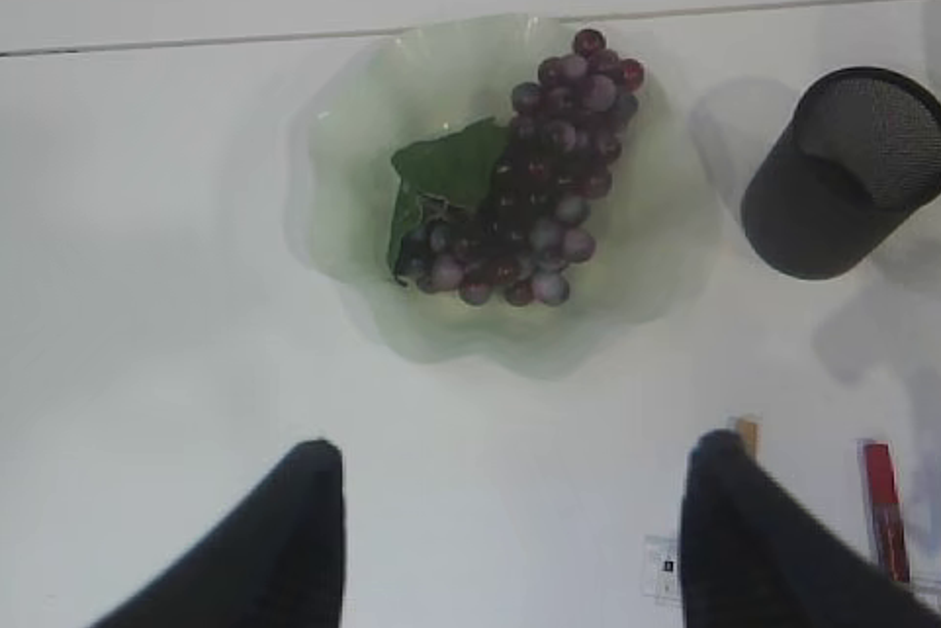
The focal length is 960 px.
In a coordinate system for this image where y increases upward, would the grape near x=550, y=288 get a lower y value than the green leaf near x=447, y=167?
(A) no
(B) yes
B
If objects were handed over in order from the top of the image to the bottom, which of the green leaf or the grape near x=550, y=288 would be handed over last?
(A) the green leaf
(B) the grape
B
